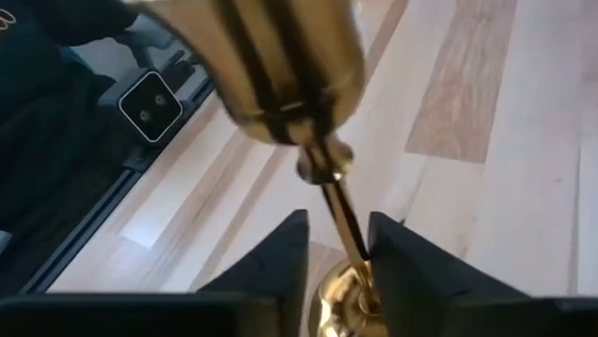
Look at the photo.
Estimate how far from the lens point (x=138, y=320) is.
About 36 millimetres
Estimate how far from the lens the thin stem at (x=336, y=198) is.
About 83 millimetres
Estimate how far from the lens point (x=533, y=84) is.
About 217 millimetres
Estimate how far from the lens point (x=384, y=197) is.
About 195 millimetres
Estimate how far from the lens point (x=160, y=141) is.
About 275 millimetres
Estimate how far from the lens point (x=399, y=332) is.
About 77 millimetres
What distance separates point (x=222, y=262) from the camera?
About 198 millimetres
